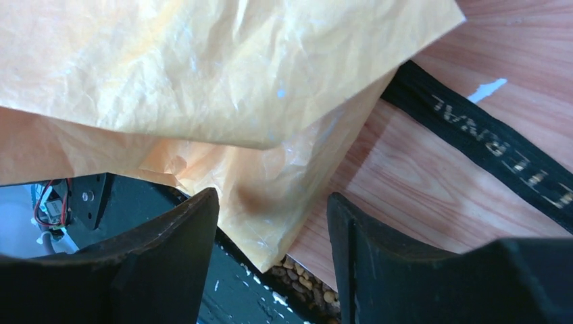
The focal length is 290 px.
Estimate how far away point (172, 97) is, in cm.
7.7
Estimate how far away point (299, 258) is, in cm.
16.6
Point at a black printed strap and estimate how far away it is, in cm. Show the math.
Position in the image: (484, 138)
Edges: (476, 163), (504, 123)
Size in the image = √((504 - 476)² + (163 - 123)²) = 49 px
Physical size ≈ 1.8 cm
Distance from the camera = focal length × physical size / size in the image = 290 × 1.8 / 49 = 10.7 cm
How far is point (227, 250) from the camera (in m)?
0.195
